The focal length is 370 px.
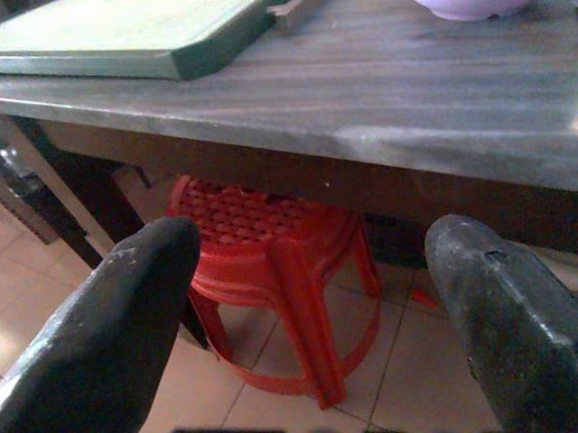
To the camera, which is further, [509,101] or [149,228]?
[509,101]

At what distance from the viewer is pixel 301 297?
0.512 meters

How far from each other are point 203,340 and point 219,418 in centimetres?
17.1

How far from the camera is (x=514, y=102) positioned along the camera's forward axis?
174 mm

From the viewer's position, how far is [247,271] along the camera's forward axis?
19.38 inches

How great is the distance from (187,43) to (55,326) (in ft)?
0.844

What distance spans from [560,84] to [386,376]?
0.723 meters

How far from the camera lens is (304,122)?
20.0 cm

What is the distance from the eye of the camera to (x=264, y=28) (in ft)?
1.011

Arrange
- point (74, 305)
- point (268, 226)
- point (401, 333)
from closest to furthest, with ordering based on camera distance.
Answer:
point (74, 305) → point (268, 226) → point (401, 333)

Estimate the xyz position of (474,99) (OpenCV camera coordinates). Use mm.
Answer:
(91, -58, 182)

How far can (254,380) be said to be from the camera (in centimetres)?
77.8

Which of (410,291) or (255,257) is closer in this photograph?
(255,257)

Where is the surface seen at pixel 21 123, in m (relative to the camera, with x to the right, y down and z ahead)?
(-0.293, -0.102, 0.397)

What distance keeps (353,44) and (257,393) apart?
751 millimetres

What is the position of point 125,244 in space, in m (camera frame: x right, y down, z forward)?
(-0.034, 0.006, 0.076)

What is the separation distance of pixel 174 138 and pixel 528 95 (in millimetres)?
219

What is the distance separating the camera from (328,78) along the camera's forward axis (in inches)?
9.02

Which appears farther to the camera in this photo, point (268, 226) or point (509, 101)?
point (268, 226)

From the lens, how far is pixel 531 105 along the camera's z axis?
0.555ft

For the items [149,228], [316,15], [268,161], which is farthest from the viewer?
[316,15]

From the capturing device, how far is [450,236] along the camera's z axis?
9.1cm

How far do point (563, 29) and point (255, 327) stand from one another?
81.0cm
